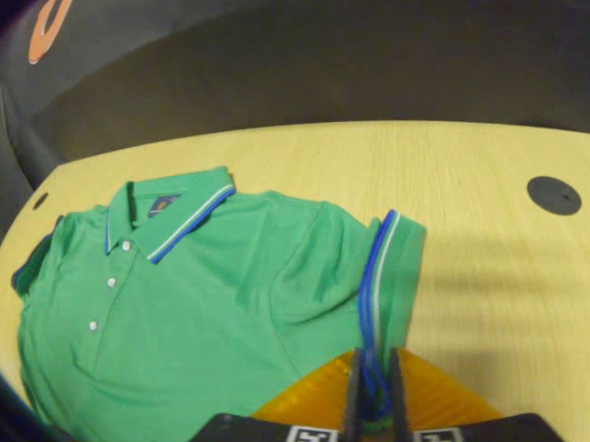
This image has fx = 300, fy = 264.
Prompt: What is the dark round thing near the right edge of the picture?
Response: It is a dark, disc-shaped fitting set into the surface.

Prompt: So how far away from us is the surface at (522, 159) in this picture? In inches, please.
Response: roughly 8.5 inches

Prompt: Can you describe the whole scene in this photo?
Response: A green short-sleeved polo shirt with blue and white trim lies on a pale, wood-look table. A gripper with orange fingers reaches in from the bottom and is at the edge of one sleeve. Behind the table is a dark surface.

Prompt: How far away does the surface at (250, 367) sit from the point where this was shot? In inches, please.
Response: roughly 6.0 inches

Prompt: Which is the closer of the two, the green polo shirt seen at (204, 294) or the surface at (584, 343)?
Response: the surface at (584, 343)

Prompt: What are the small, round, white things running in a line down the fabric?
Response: Shirt buttons

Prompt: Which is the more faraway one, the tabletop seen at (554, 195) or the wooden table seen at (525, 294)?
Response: the tabletop

